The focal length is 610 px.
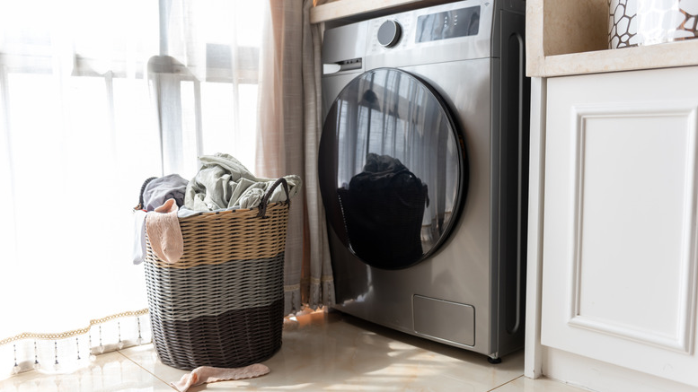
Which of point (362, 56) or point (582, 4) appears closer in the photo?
point (582, 4)

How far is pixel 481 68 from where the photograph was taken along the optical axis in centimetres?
146

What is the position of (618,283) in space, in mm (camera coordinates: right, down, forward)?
(574, 186, 1290)

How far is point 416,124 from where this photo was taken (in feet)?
5.16

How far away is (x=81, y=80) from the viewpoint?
158cm

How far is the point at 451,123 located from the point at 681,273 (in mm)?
604

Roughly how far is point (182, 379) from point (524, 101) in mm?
1089

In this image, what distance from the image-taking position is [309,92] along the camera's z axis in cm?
192

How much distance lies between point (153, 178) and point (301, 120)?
0.52 m

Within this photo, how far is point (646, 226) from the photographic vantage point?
1240 mm

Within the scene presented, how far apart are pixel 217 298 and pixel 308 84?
2.48 feet

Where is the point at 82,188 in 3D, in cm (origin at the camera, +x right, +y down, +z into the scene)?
(-70, -2, 160)

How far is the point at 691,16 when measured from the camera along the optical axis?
1.18 m

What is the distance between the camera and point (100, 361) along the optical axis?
5.37 feet

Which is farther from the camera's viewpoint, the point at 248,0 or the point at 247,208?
the point at 248,0

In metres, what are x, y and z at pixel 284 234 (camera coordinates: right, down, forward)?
(-0.18, 0.10, 1.64)

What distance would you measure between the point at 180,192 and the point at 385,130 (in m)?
0.58

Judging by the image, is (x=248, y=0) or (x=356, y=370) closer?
(x=356, y=370)

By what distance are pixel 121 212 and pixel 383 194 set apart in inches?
28.5

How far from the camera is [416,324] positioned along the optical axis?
1705mm

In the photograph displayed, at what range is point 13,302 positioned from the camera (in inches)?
59.5
